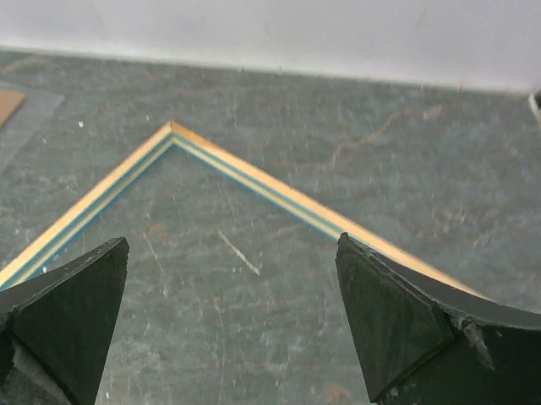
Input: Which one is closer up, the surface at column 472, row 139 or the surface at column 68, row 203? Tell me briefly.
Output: I'd say the surface at column 68, row 203.
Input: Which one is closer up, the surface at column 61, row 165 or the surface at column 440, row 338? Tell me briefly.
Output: I'd say the surface at column 440, row 338.
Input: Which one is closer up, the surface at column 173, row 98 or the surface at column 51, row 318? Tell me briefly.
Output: I'd say the surface at column 51, row 318.
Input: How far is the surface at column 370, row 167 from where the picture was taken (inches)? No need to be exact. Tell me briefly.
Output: I'd estimate 19 inches.
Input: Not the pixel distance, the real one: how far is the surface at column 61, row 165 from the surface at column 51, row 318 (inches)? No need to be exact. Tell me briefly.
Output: That's roughly 18 inches.
